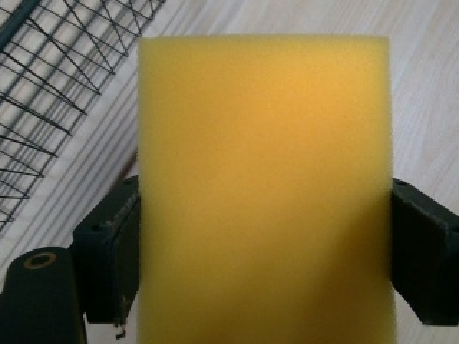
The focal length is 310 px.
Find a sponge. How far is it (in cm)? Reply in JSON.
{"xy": [261, 194], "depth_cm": 7.7}
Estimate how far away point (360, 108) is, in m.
0.08
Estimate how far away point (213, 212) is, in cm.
7.8
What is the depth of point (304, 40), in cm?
7.7
